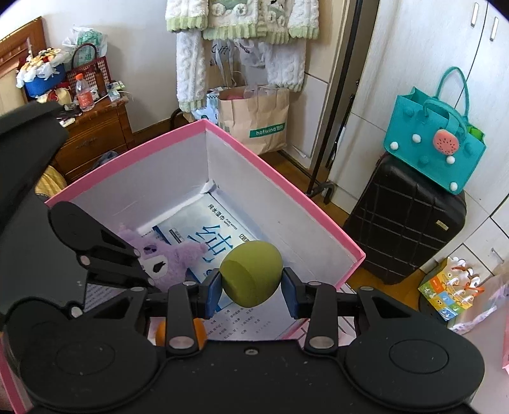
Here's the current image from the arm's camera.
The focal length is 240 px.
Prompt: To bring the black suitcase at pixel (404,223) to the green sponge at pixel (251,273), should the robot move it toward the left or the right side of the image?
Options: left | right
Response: left

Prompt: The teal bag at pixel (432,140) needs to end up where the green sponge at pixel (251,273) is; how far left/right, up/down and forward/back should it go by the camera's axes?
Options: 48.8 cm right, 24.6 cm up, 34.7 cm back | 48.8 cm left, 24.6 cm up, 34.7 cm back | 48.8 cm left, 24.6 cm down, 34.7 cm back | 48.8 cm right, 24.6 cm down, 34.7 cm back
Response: 48.8 cm left, 24.6 cm down, 34.7 cm back

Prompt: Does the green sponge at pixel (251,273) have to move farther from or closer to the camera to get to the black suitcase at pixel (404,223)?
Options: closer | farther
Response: farther

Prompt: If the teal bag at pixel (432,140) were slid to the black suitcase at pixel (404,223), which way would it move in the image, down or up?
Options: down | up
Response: down

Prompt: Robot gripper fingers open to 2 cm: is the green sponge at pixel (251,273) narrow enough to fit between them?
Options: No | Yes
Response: No

